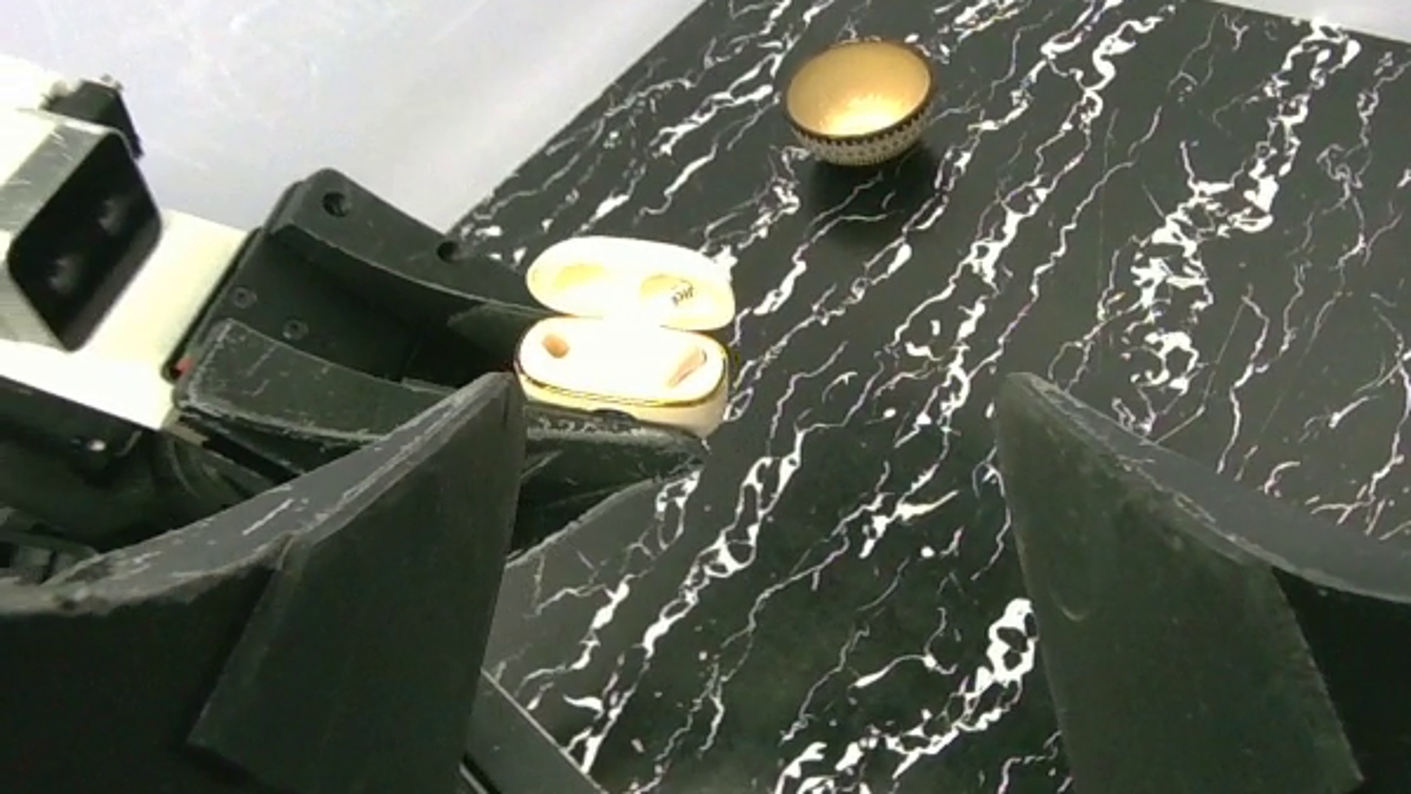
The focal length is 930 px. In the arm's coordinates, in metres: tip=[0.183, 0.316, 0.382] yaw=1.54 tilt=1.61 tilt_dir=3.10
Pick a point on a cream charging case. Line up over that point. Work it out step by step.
Cream charging case: pixel (625, 349)
Going straight down, the gripper lands: below the picture
Gap right in the picture: about -0.047 m
Gap up in the picture: about 0.057 m
Picture right, in the arm's axes = (cos(yaw), sin(yaw)) = (cos(1.54), sin(1.54)) = (0.031, 1.000)
Picture up, in the arm's axes = (-sin(yaw), cos(yaw)) = (-1.000, 0.031)
Move = gap right * picture right + gap up * picture up = -0.047 * (0.031, 1.000) + 0.057 * (-1.000, 0.031) = (-0.058, -0.045) m
Goal = tip + move = (0.183, 0.316) + (-0.058, -0.045) = (0.125, 0.271) m
Distance to move = sqrt((-0.058)^2 + (-0.045)^2) = 0.073 m
Lined up already (within 0.02 m)? 0.073 >= 0.02, so no
